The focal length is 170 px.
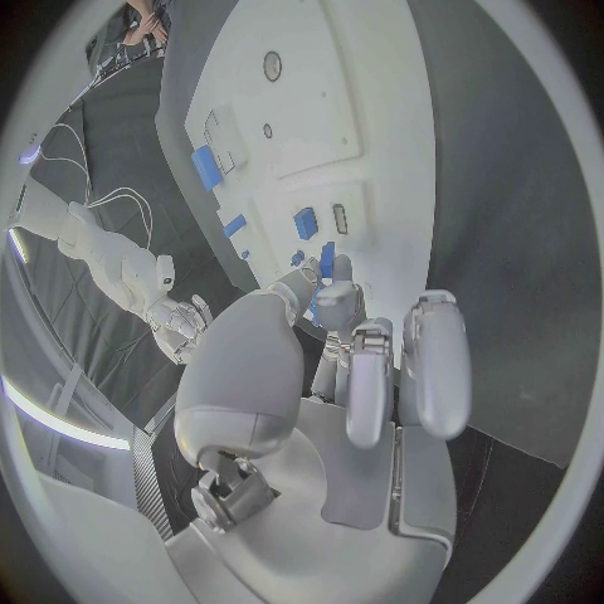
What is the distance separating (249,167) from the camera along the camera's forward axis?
0.19 metres

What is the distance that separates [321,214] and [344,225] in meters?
0.03

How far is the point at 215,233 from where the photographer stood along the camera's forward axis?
1.622ft

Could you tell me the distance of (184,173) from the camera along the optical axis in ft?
1.25

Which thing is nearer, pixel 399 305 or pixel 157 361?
pixel 399 305

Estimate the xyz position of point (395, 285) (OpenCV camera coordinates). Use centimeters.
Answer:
(9.0, -1.5, 15.3)

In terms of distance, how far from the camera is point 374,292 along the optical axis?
180mm

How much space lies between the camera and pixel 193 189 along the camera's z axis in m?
0.41

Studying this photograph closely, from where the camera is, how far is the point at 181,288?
1017 mm

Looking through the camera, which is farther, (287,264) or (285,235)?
(287,264)

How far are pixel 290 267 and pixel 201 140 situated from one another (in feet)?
0.84

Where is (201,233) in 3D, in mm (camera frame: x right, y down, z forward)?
(-724, -399, 1037)

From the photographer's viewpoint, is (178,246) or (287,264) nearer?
(287,264)

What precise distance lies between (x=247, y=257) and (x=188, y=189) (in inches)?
14.30

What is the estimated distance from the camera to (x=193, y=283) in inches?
42.79

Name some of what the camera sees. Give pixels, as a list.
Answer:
- peg [325,263]

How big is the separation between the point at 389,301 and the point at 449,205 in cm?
10.1

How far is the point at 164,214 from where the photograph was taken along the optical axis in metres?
0.77
